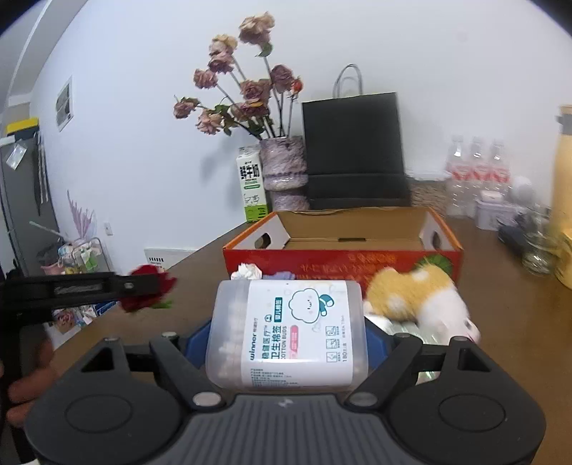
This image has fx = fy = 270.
Tell me the distance from the viewpoint to point (x=67, y=211). Use a full sentence.
Answer: Point (x=67, y=211) lies at roughly 1.665 meters from the camera.
For this image, is the camera closer to point (x=93, y=179) or not, when compared with point (x=237, y=264)?
Answer: nope
How far does point (x=118, y=264) lie from the point of view of this shot? Use a full sentence.
Answer: Relative to the camera, point (x=118, y=264) sits at a depth of 1.516 meters.
Please compute the straight-line distance between point (x=93, y=179) and point (x=449, y=392). Use a full sentence.
Answer: Measured point to point, point (x=93, y=179) and point (x=449, y=392) are 1.865 meters apart.
So which is further, point (x=407, y=358) or point (x=354, y=350)? Use a full sentence.
Answer: Of point (x=407, y=358) and point (x=354, y=350), the more distant from the viewpoint is point (x=354, y=350).
I want to know how far point (x=449, y=392) is from the camera. Use a full sentence.
Answer: The distance between the camera and point (x=449, y=392) comes out to 0.052 meters.
